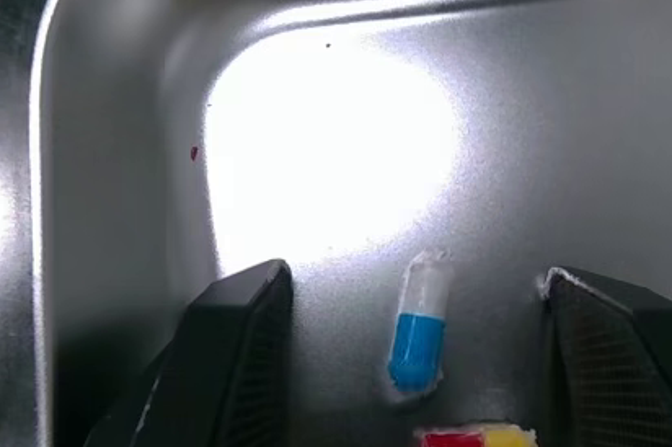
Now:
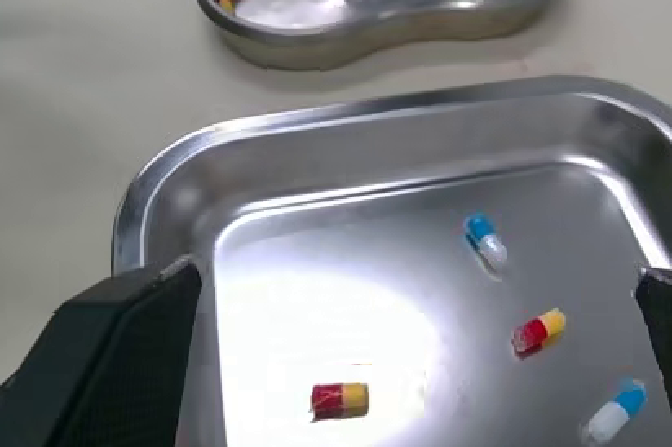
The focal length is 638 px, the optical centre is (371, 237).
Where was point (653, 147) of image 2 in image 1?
out of view
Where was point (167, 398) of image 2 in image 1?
on the gripper
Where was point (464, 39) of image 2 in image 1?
out of view
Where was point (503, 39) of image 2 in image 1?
out of view
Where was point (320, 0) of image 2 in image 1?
out of view
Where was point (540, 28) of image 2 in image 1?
out of view
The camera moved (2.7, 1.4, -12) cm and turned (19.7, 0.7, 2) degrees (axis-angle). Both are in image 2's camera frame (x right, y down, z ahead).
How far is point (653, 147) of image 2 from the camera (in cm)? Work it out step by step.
In image 1: out of view, so can't triangulate
Depth by eye ≈ 25.1 cm
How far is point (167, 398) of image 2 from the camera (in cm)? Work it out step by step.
In image 1: it moves with the camera, so can't triangulate
Depth by eye ≈ 8.3 cm
